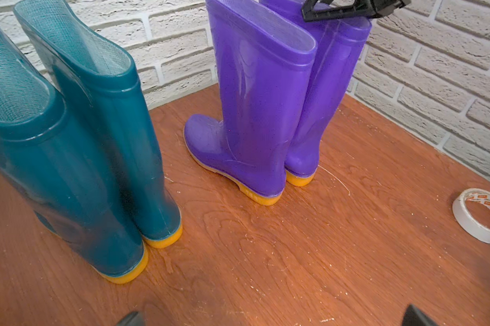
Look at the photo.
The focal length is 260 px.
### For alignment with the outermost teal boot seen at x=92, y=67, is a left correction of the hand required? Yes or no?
yes

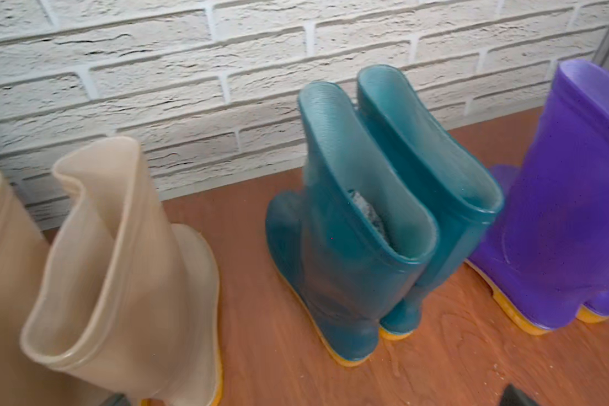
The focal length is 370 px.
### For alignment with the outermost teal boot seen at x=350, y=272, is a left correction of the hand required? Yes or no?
no

